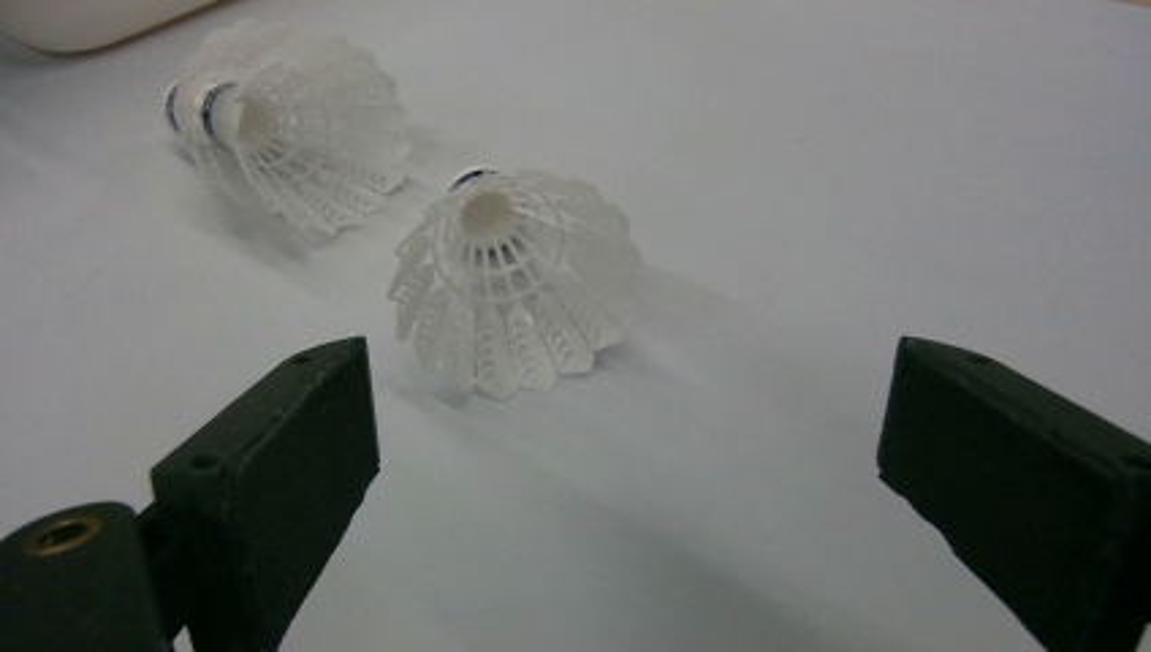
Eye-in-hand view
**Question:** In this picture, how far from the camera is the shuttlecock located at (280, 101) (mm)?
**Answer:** 217

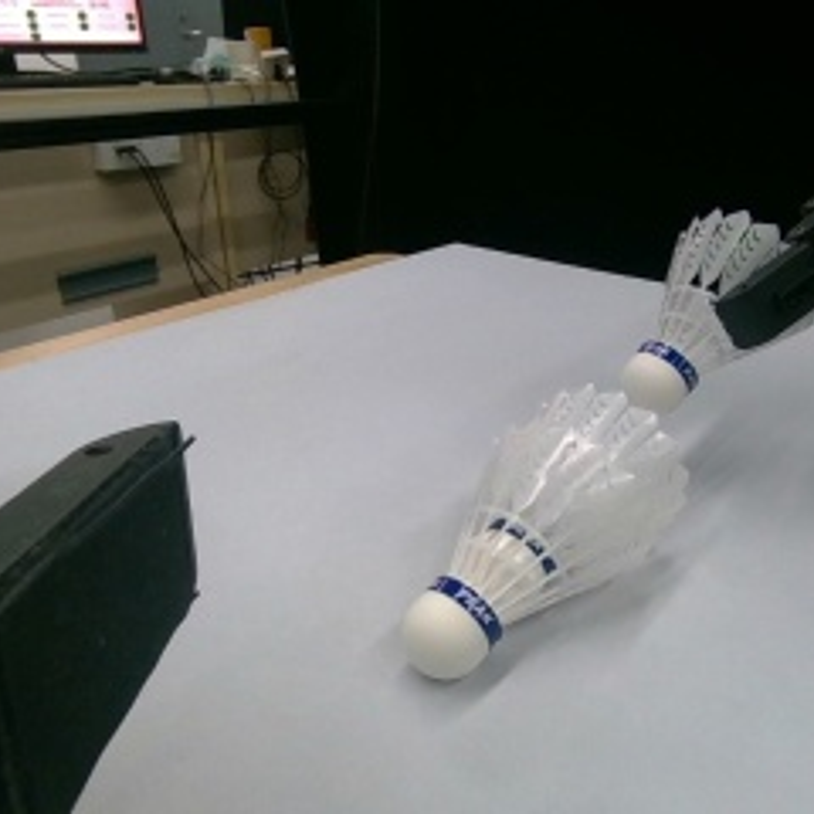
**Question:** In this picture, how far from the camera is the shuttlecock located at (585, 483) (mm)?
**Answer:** 240

